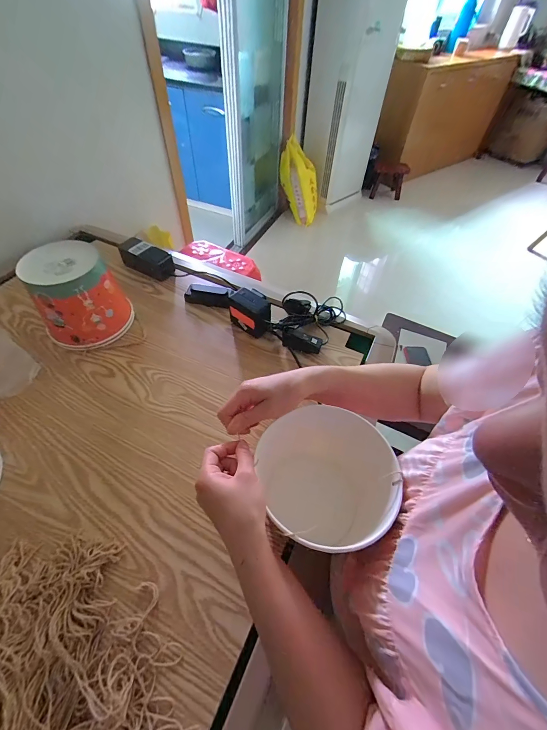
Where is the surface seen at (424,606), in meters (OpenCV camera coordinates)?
(0.119, 0.189, 0.245)

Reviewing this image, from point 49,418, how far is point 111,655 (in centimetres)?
34.6

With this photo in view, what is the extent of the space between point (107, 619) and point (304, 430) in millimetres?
336

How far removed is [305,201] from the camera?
2179mm

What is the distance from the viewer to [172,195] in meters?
1.290

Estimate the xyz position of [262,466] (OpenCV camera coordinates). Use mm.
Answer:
(-17, 154, 473)

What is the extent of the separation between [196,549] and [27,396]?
38.6 centimetres

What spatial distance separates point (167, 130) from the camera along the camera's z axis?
1.144 metres

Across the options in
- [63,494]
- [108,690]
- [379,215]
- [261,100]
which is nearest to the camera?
[108,690]

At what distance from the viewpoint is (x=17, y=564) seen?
0.380 meters

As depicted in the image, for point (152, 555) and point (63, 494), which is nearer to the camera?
point (152, 555)

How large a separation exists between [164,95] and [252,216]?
40.50 inches

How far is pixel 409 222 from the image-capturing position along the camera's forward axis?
2.329 meters

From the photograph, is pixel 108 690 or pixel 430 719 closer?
pixel 430 719

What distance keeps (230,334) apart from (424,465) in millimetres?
434

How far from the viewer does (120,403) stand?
536mm

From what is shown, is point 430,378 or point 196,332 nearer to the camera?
point 430,378

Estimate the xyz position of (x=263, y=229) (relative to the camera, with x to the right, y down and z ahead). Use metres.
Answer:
(-0.068, -0.954, 2.201)

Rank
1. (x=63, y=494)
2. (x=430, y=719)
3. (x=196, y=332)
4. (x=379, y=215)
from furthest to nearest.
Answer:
1. (x=379, y=215)
2. (x=196, y=332)
3. (x=63, y=494)
4. (x=430, y=719)

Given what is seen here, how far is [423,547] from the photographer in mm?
284

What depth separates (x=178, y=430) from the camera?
51.1 cm

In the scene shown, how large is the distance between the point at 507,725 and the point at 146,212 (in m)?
1.567

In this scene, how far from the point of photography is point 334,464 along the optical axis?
0.495 metres
